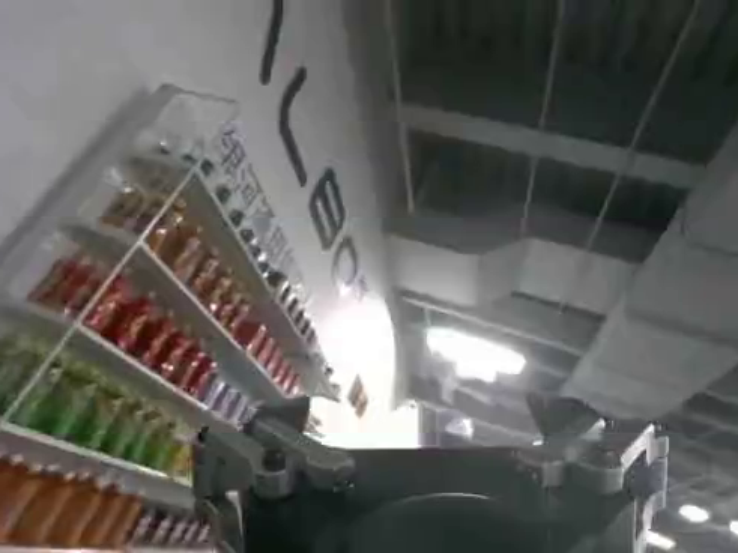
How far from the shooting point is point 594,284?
4956mm

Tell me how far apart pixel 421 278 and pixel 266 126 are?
3.223 m

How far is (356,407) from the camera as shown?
625.0 cm

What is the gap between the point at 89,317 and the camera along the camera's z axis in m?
1.641

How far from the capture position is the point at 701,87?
3706 mm

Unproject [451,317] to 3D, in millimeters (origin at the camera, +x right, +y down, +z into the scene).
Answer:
(1135, 564, 6744)

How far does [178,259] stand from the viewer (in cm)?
186.9

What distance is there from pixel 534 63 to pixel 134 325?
3.782 metres

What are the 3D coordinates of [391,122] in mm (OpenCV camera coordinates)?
(203, -1344, 4375)

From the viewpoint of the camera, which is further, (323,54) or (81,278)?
(323,54)

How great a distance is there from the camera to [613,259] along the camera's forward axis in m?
4.480

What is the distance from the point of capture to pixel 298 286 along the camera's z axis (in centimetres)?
373.7

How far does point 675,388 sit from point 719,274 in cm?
223.6

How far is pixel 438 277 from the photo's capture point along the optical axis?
5.417 m

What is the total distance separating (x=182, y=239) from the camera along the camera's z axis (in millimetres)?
1884

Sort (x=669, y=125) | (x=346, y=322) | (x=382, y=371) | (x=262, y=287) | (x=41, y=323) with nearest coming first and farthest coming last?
1. (x=41, y=323)
2. (x=262, y=287)
3. (x=669, y=125)
4. (x=346, y=322)
5. (x=382, y=371)

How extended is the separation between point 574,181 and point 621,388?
2.729 m

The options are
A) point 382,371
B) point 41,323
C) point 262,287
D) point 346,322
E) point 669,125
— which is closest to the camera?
point 41,323

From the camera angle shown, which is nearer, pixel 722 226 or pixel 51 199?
pixel 51 199

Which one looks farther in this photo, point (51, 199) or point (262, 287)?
point (262, 287)

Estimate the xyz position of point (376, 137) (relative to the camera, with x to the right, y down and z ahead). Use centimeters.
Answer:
(6.9, -115.4, 417.2)

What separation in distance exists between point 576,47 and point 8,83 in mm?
3790

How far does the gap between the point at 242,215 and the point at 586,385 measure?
17.832 feet
